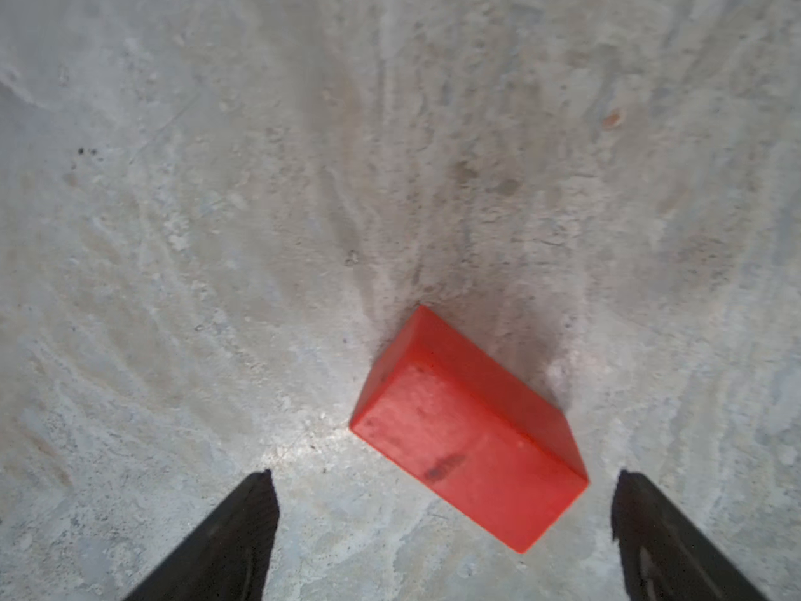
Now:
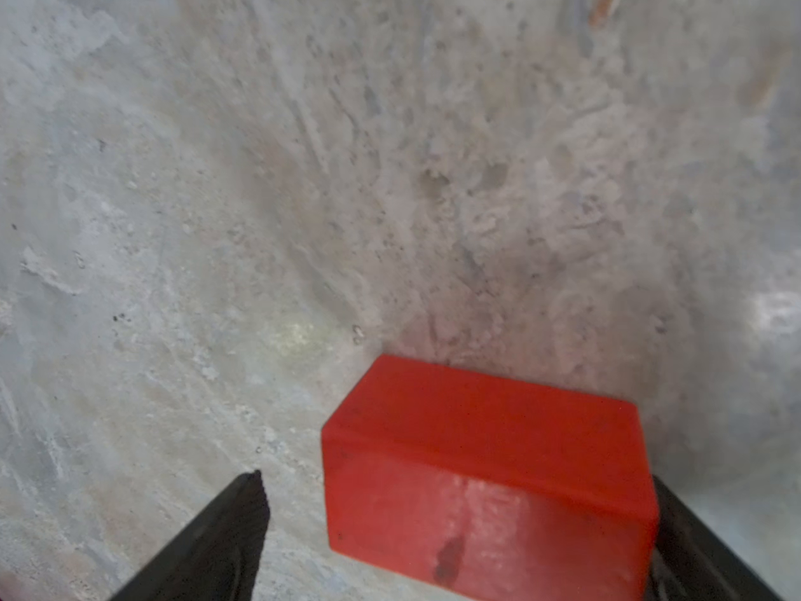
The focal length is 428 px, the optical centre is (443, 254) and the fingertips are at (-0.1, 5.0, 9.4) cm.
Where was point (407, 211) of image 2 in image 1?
[436, 182]
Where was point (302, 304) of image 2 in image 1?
[311, 216]
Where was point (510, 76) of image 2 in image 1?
[545, 129]
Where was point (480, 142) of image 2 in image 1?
[509, 161]
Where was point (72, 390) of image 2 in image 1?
out of view
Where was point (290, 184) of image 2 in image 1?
[349, 118]
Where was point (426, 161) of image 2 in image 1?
[466, 155]
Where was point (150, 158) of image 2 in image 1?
[214, 28]
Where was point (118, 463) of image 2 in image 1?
out of view
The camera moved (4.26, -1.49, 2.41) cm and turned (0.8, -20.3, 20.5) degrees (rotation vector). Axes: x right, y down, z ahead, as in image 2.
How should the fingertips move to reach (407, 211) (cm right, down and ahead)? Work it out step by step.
In image 1: (436, 182)
Lens distortion: small
Corrected for the turn = (436, 182) rotated by (-0.8, 20.3, -20.5) degrees = (564, 164)
Shift in x = 564 - 407 = 157 px
Pixels from centre = 564 - 443 = 121 px
Depth = (focal length * move right - pixels from centre * move ahead) / shift = (428 * 4.26 - 121 * 2.41) / 157 = (1823.28 - 291.61) / 157 = 1531.67 / 157 = 9.8 cm
Right of the camera = (x - centre x) * depth / focal length = (407 - 443) * 9.8 / 428 = -0.8 cm
Down from the camera = (y - centre y) * depth / focal length = (211 - 254) * 9.8 / 428 = -1.0 cm
Offset = (right, down, depth) - fingertips = (-0.8, -1.0, 9.8) - (-0.1, 5.0, 9.4) = (-0.7, -6.0, 0.4) cm
Between the fingers? no
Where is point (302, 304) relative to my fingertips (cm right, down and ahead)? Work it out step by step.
In image 1: (311, 216)
Lens distortion: small
Corrected for the turn = (311, 216) rotated by (-0.8, 20.3, -20.5) degrees = (460, 244)
Shift in x = 460 - 302 = 158 px
Pixels from centre = 460 - 443 = 17 px
Depth = (focal length * move right - pixels from centre * move ahead) / shift = (428 * 4.26 - 17 * 2.41) / 158 = (1823.28 - 40.97) / 158 = 1782.31 / 158 = 11.3 cm
Right of the camera = (x - centre x) * depth / focal length = (302 - 443) * 11.3 / 428 = -3.7 cm
Down from the camera = (y - centre y) * depth / focal length = (304 - 254) * 11.3 / 428 = 1.3 cm
Offset = (right, down, depth) - fingertips = (-3.7, 1.3, 11.3) - (-0.1, 5.0, 9.4) = (-3.6, -3.7, 1.9) cm
Between the fingers? no
